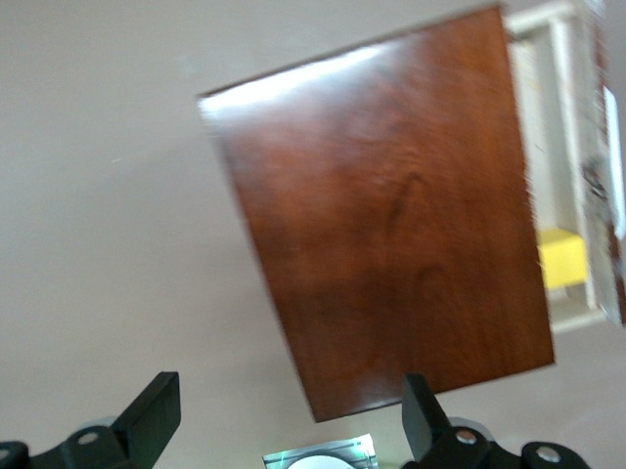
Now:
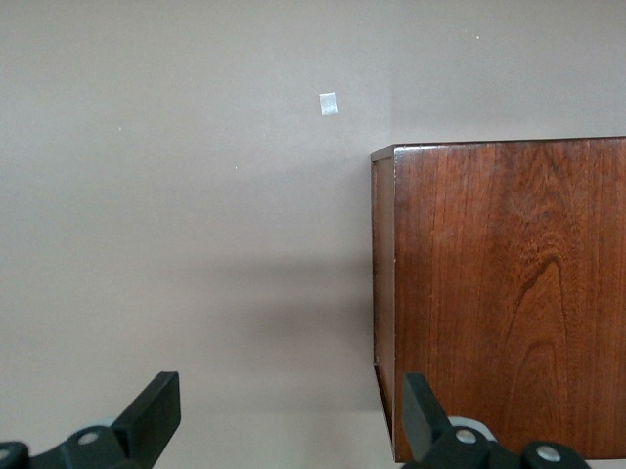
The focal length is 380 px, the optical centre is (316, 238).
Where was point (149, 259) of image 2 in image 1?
[65, 274]
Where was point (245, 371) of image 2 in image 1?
[194, 360]
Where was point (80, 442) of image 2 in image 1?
on the gripper
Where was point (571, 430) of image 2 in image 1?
[486, 351]
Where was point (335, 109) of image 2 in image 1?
[196, 71]
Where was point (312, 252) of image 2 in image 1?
[220, 227]
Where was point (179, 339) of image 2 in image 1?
[121, 344]
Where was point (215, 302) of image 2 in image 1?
[143, 300]
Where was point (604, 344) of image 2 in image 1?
[497, 254]
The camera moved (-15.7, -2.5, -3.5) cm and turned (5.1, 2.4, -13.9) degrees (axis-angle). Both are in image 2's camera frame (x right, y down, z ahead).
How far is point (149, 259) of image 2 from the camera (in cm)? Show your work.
Match in image 1: (65, 274)
Lens distortion: small
Without the rotation = (65, 274) rotated by (-5.1, -2.4, 13.9) degrees = (35, 244)
Disparity in x = 35 - 149 = -114 px
Pixels from centre = 35 - 316 = -281 px
Depth = (focal length * move right - pixels from centre * move ahead) / disparity = (380 * (-15.7) - (-281) * (-3.5)) / (-114) = (-5966 - 983.5) / (-114) = -6949.5 / (-114) = 61.0 cm
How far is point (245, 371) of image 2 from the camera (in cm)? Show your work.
Match in image 1: (194, 360)
Lens distortion: small
Without the rotation = (194, 360) rotated by (-5.1, -2.4, 13.9) degrees = (141, 364)
Disparity in x = 141 - 245 = -104 px
Pixels from centre = 141 - 316 = -175 px
Depth = (focal length * move right - pixels from centre * move ahead) / disparity = (380 * (-15.7) - (-175) * (-3.5)) / (-104) = (-5966 - 612.5) / (-104) = -6578.5 / (-104) = 63.3 cm
